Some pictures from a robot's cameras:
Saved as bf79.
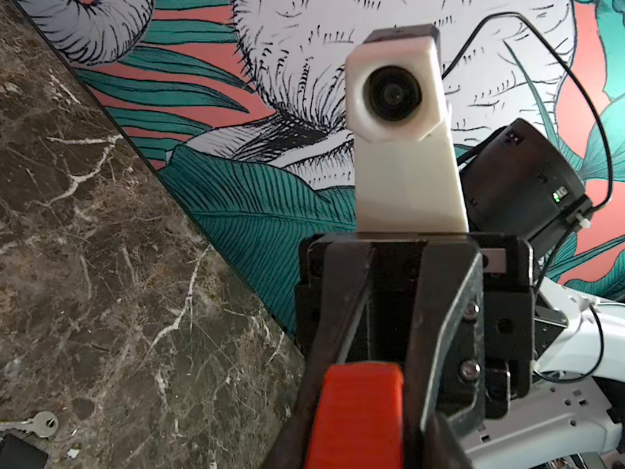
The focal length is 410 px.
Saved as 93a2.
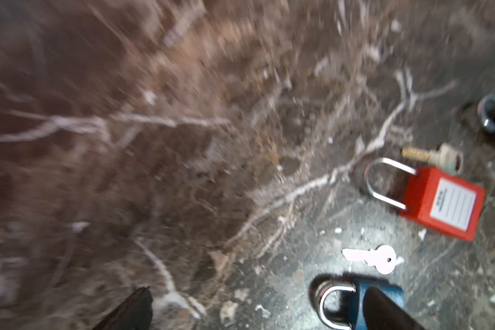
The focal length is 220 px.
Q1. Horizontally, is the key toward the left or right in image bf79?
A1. left

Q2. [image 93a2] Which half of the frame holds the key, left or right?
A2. right

